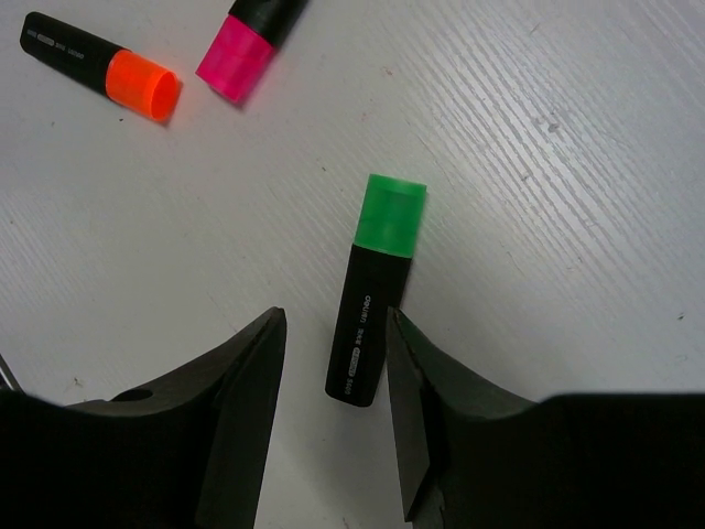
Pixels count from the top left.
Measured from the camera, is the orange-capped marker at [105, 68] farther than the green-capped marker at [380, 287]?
Yep
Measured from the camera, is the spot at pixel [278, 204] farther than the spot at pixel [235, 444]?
Yep
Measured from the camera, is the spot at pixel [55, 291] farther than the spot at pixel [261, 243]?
Yep
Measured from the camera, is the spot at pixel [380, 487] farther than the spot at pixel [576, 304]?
Yep
